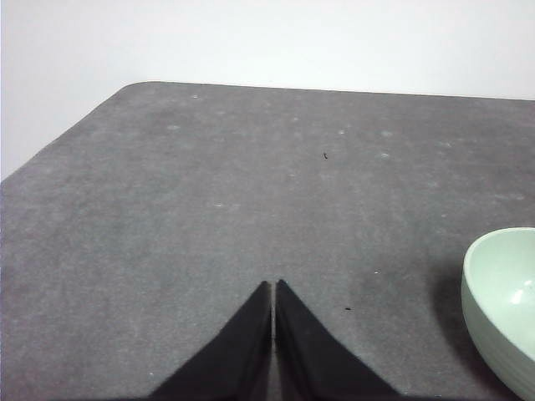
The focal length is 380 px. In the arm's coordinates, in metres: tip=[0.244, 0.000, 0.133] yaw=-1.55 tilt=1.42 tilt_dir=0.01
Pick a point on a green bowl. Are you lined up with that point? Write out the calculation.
Green bowl: at (502, 297)
Spot straight below the gripper: below the picture
Gap right in the picture: about 0.161 m
Gap up in the picture: about 0.106 m
Picture right, in the arm's axes = (cos(yaw), sin(yaw)) = (cos(-1.55), sin(-1.55)) = (0.021, -1.000)
Picture up, in the arm's axes = (-sin(yaw), cos(yaw)) = (1.000, 0.021)
Move = gap right * picture right + gap up * picture up = 0.161 * (0.021, -1.000) + 0.106 * (1.000, 0.021) = (0.109, -0.159) m
New position = tip + move = (0.244, 0.000) + (0.109, -0.159) = (0.353, -0.159) m
Length of the move = sqrt(0.109^2 + (-0.159)^2) = 0.193 m
Lined up (within 0.02 m)? 0.193 >= 0.02, so no
